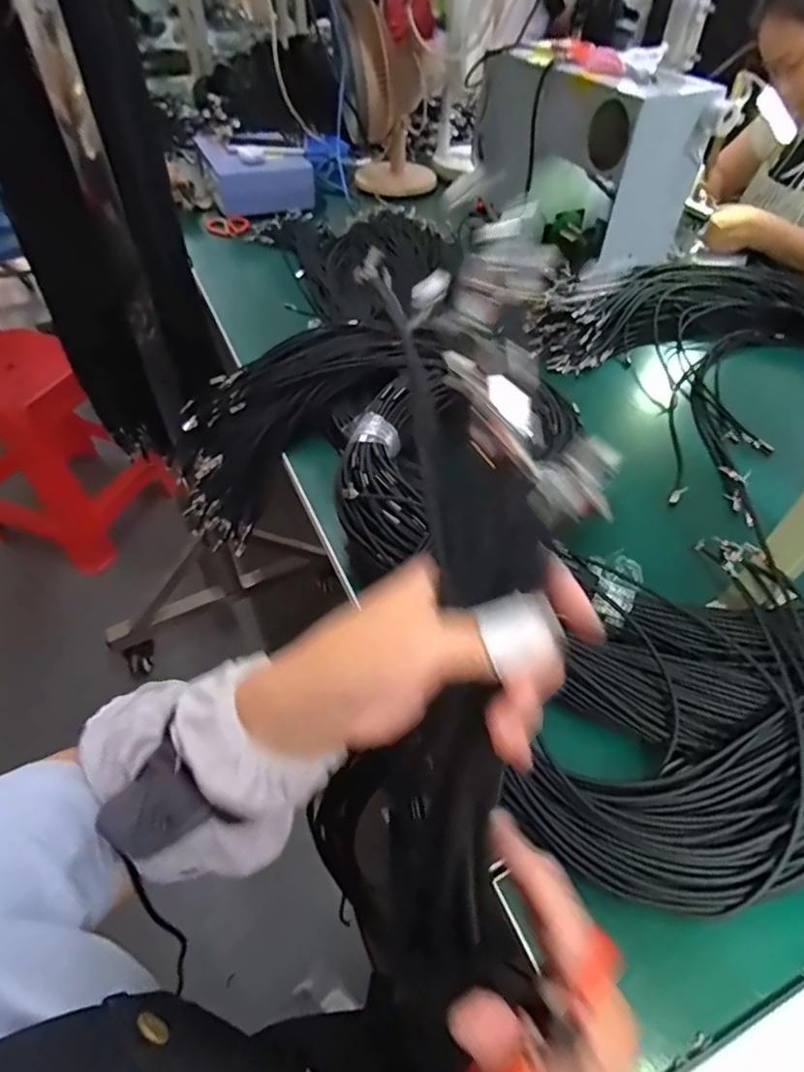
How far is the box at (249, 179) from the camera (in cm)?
116.6
